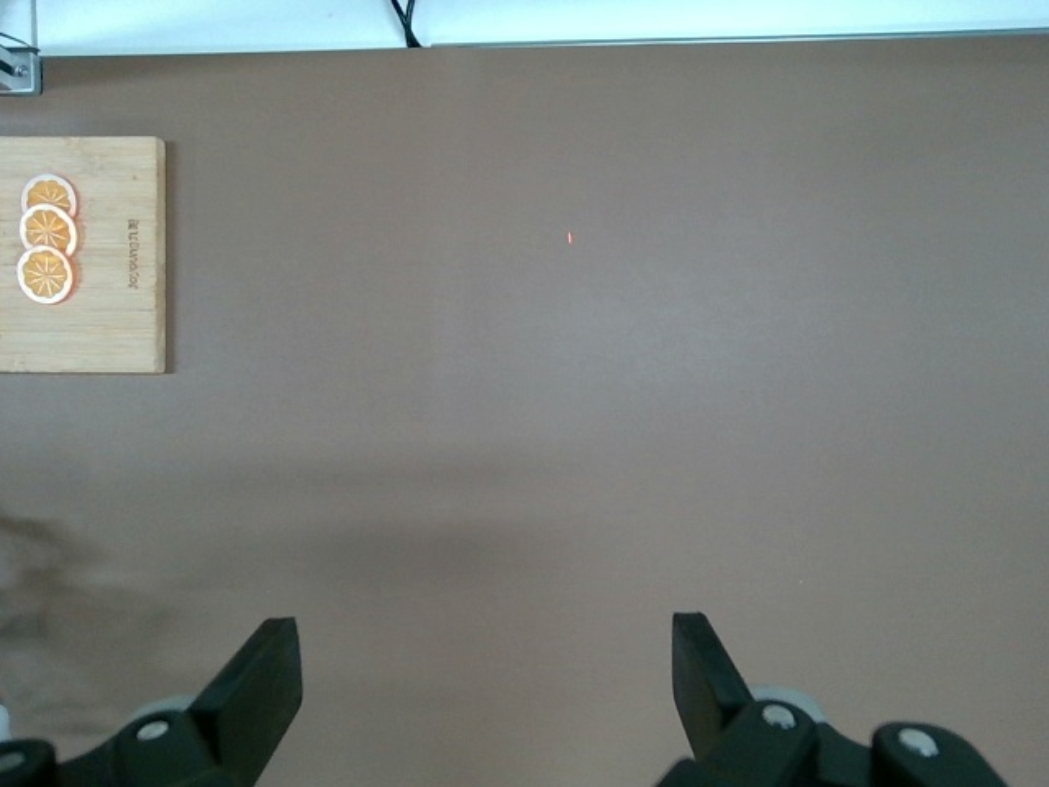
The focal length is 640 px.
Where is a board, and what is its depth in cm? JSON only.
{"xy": [107, 327], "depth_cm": 63.7}
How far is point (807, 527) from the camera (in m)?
0.62
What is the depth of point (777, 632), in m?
0.63
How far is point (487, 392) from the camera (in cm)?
63.5
